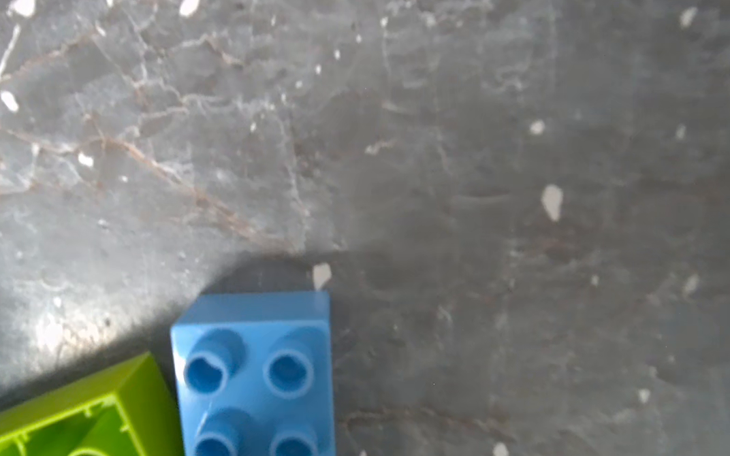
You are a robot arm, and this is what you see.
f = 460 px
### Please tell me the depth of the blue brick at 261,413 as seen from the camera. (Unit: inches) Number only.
3.4

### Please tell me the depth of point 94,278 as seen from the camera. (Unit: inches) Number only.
3.9

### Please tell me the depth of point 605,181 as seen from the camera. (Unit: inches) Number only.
4.1

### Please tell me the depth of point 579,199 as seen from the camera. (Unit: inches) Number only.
4.2

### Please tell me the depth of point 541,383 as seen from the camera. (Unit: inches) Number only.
4.4

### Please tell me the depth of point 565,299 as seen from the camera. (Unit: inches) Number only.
4.3

